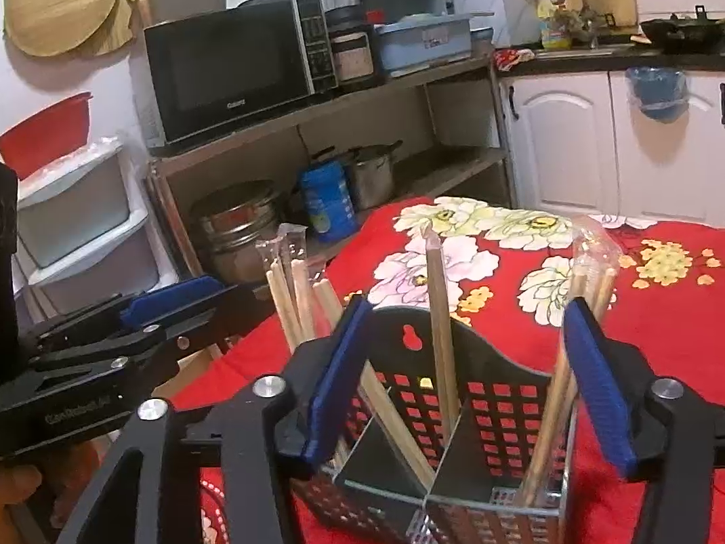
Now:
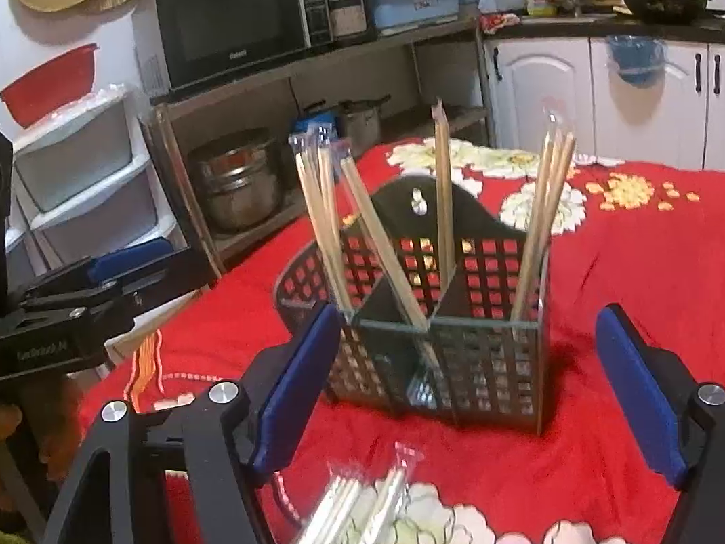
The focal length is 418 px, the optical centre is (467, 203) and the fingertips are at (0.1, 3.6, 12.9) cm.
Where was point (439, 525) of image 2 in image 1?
out of view
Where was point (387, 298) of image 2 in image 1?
[379, 444]
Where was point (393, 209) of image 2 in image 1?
[382, 342]
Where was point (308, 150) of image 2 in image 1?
[278, 260]
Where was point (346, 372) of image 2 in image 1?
[339, 509]
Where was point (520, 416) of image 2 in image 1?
out of view
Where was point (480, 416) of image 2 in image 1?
out of view
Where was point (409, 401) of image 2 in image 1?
[410, 541]
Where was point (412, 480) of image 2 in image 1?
out of view
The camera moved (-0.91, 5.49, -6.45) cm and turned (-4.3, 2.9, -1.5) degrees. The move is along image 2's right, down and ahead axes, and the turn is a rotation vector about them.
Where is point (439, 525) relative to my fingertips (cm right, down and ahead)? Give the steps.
Same point in image 1: out of view, so can't triangulate
Depth by eye ~ 19.8 cm
Right of the camera ~ -1.7 cm
Down from the camera ~ 19.7 cm
From the fingertips = (right, down, depth) - fingertips = (-1.7, 19.7, 19.8) - (0.1, 3.6, 12.9) = (-1.8, 16.1, 6.9) cm
Would the fingertips close on that exact spot? no
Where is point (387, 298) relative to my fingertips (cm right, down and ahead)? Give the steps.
Same point in image 1: (379, 444)
Lens distortion: too large to triangulate
Depth by eye ~ 27.4 cm
Right of the camera ~ -5.4 cm
Down from the camera ~ 6.5 cm
From the fingertips = (right, down, depth) - fingertips = (-5.4, 6.5, 27.4) - (0.1, 3.6, 12.9) = (-5.5, 2.9, 14.5) cm
Would the fingertips close on that exact spot? no
